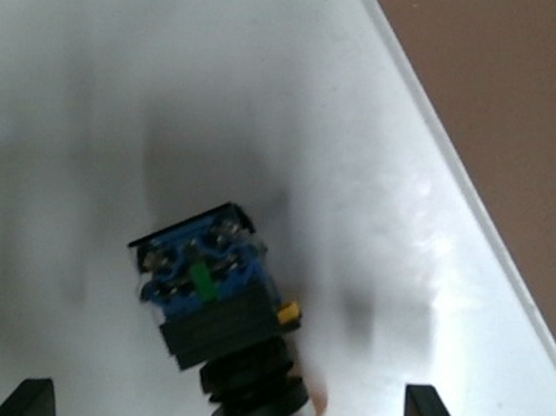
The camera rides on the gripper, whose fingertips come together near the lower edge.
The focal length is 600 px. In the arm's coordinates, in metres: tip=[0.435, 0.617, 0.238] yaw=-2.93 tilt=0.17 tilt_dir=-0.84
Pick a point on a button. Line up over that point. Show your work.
Button: at (229, 340)
Where the gripper would land: (237, 392)
Offset right in the image ≈ -0.002 m
Offset up in the image ≈ 0.015 m
Image right, in the arm's axes = (cos(yaw), sin(yaw)) = (cos(-2.93), sin(-2.93)) = (-0.978, -0.210)
Image up, in the arm's axes = (-sin(yaw), cos(yaw)) = (0.210, -0.978)
Move = offset right · image right + offset up · image up = -0.002 · (-0.978, -0.210) + 0.015 · (0.210, -0.978) = (0.005, -0.014) m
Goal = tip + move = (0.435, 0.617) + (0.005, -0.014) = (0.440, 0.603) m
Distance to move = √(0.005² + (-0.014)²) = 0.015 m
Lined up before moving (within 0.02 m)? 0.015 < 0.02, so yes
